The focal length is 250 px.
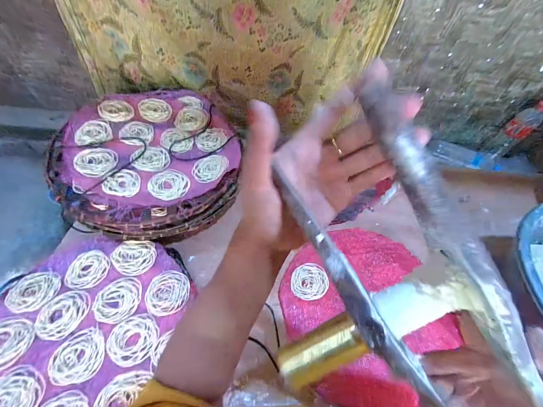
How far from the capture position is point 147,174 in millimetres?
512

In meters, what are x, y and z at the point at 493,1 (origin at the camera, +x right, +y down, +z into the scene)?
(0.552, -0.504, 0.611)

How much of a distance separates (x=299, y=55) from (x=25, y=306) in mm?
790

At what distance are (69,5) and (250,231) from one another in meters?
0.801

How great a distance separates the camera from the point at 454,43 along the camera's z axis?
2.280 feet

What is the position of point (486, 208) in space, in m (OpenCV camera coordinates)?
(0.597, 0.013, 0.680)

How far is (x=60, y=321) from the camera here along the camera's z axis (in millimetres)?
432

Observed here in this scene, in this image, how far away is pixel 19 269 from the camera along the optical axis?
57.8 centimetres

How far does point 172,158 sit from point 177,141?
5.2 cm

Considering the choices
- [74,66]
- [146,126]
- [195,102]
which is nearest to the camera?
[146,126]

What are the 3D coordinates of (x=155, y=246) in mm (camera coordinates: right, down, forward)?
(-245, 91, 516)

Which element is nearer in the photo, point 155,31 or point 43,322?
point 43,322

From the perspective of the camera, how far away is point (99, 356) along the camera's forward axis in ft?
1.339

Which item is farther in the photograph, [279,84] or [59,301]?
[279,84]

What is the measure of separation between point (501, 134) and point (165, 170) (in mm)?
1120

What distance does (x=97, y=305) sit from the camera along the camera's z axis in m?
0.448

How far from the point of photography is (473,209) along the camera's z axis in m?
0.687

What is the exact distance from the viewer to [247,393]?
0.408 meters

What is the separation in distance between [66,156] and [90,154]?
4.6 cm

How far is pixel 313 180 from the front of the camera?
0.669ft

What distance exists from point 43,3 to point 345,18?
2.733 feet

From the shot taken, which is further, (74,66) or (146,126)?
(74,66)

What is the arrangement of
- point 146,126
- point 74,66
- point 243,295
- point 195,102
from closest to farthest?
1. point 243,295
2. point 146,126
3. point 195,102
4. point 74,66
